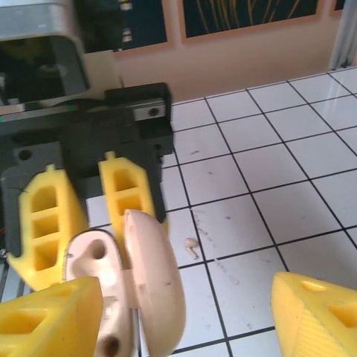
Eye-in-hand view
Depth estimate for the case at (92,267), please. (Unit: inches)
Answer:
4.5 inches.
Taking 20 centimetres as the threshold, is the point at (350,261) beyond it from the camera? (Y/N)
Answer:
Y
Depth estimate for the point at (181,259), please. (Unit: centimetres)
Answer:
Roughly 40.5 centimetres.
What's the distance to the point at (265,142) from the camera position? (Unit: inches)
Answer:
Maybe 21.8 inches.
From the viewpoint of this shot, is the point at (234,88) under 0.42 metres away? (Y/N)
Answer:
N
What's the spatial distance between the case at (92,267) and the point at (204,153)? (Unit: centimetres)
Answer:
~45.3 centimetres
